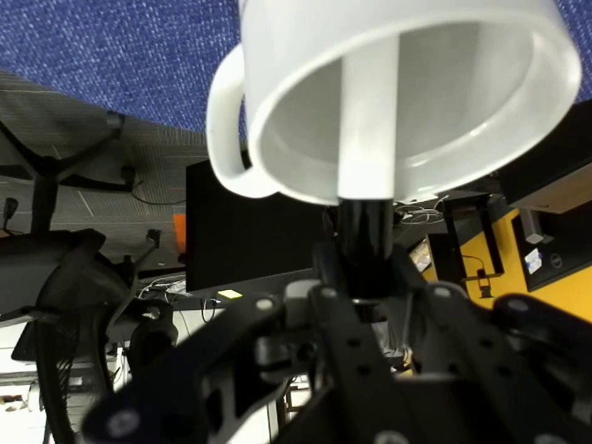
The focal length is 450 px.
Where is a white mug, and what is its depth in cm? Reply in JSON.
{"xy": [309, 37], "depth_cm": 10.2}
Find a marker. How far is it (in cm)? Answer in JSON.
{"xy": [368, 123], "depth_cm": 14.0}
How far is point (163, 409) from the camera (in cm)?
8.5
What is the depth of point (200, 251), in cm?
167.5
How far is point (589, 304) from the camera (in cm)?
185.7
